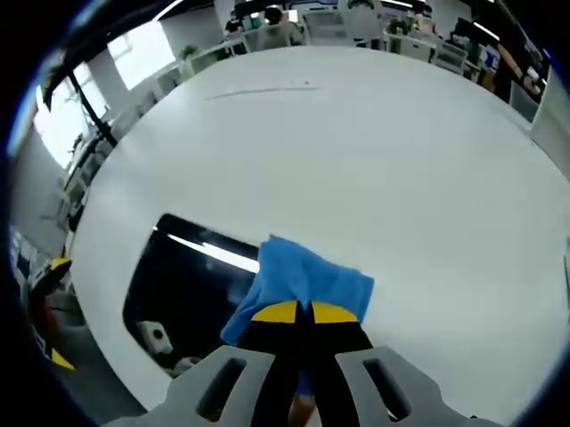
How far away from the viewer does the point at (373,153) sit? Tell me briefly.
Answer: 19.5 cm, roughly.
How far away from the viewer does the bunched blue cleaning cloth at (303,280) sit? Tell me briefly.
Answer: 11.7 cm, roughly.
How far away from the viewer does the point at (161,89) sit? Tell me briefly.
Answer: 260.2 cm, roughly.
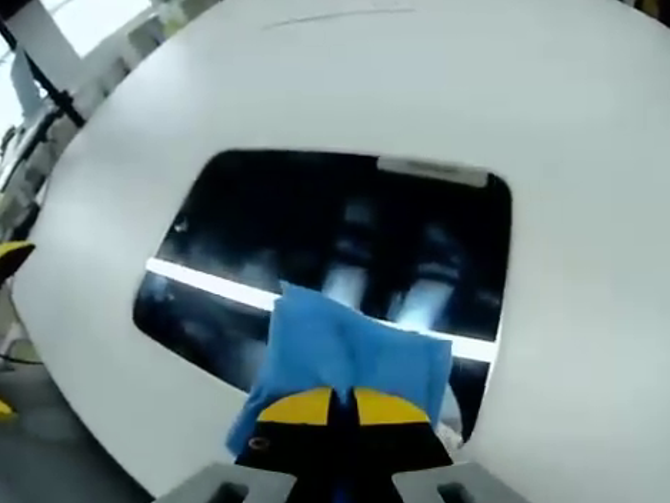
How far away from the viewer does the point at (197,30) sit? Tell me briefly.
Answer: 56.3 cm, roughly.
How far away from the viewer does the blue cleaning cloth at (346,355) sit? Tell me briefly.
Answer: 11.5 cm, roughly.
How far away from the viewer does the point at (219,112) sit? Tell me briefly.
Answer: 27.9 cm, roughly.
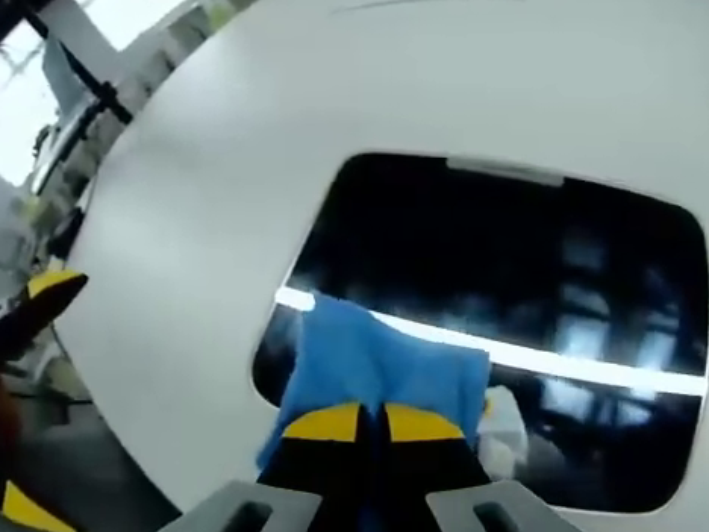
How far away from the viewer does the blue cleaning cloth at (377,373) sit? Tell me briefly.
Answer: 11.5 cm, roughly.
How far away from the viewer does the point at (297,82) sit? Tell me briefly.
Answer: 28.6 cm, roughly.
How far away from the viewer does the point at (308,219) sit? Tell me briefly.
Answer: 19.5 cm, roughly.
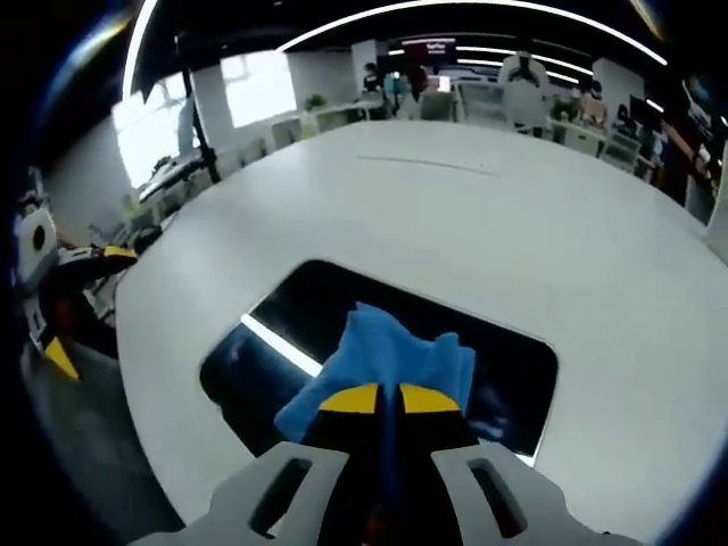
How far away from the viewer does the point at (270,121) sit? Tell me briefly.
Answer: 375.4 cm, roughly.
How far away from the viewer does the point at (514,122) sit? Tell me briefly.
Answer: 124.7 cm, roughly.
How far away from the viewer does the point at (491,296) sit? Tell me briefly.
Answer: 17.4 cm, roughly.
